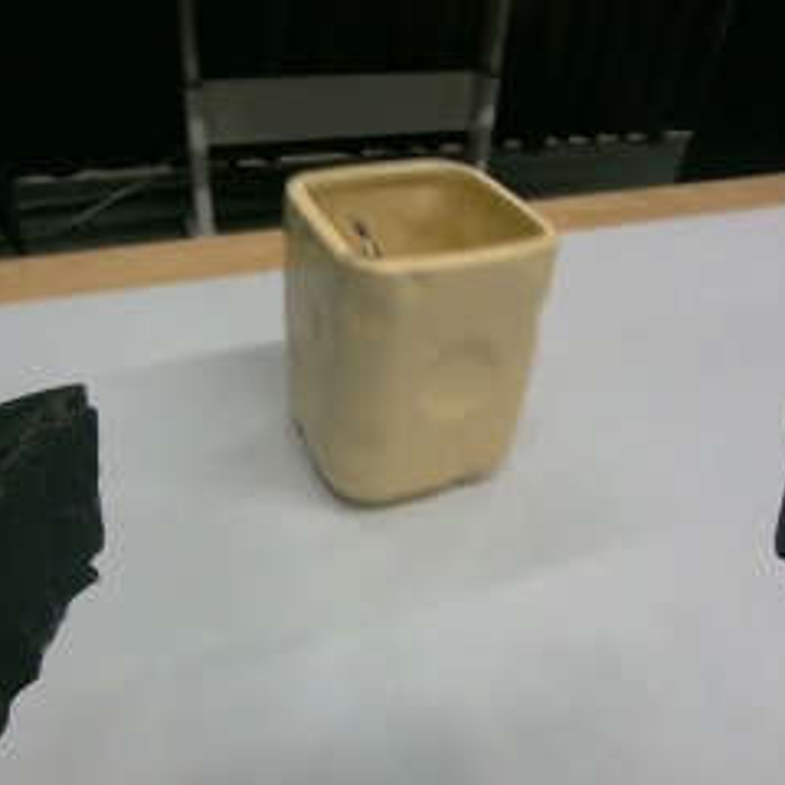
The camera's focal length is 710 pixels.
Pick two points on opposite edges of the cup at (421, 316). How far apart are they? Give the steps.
Real span ≈ 13.5 cm
Edge pixels: (421, 161), (421, 495)
Apparent span = 495 - 161 = 334 px
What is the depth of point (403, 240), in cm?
30.7
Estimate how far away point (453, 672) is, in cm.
23.2
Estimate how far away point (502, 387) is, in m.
0.267
